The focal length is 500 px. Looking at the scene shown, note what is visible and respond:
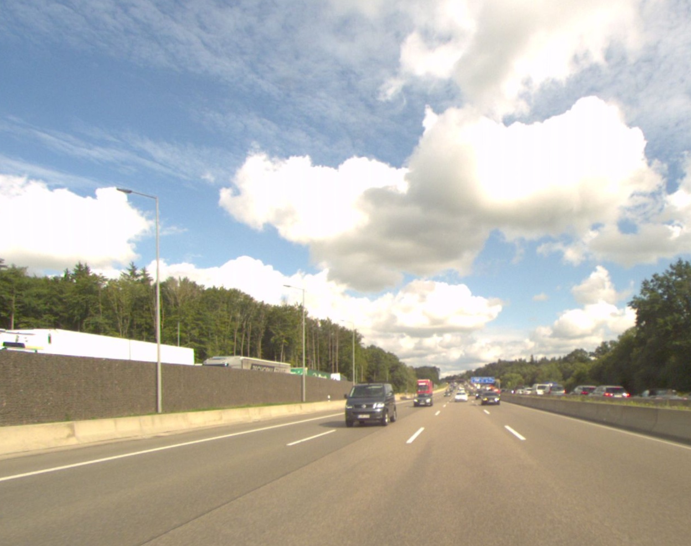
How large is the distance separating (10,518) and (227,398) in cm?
3036

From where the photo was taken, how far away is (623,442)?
40.2 feet

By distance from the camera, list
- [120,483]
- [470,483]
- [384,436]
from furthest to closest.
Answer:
1. [384,436]
2. [120,483]
3. [470,483]

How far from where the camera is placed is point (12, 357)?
71.5 feet

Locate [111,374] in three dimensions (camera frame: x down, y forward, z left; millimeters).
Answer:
(5017, 26549, 10748)

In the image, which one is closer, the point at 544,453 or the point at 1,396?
the point at 544,453

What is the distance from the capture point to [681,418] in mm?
12237

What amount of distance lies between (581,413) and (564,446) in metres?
12.8

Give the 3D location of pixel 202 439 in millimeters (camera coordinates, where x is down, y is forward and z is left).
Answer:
(6303, 19724, 5203)

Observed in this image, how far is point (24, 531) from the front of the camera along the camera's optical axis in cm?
705

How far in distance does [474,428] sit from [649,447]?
28.9 ft

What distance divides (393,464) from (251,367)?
40935 mm

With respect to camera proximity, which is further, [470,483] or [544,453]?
[544,453]

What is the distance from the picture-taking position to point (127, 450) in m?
17.3

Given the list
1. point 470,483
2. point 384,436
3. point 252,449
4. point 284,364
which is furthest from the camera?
point 284,364

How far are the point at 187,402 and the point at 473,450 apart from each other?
23969 mm

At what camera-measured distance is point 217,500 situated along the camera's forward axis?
821 cm

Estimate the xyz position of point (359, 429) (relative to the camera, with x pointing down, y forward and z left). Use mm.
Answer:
(6835, 21954, -663)

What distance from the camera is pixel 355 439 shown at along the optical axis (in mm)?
17150

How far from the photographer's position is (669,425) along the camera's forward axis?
42.5 feet

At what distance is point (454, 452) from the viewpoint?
40.4ft

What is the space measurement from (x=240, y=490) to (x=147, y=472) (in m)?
4.03

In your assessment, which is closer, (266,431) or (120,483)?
(120,483)
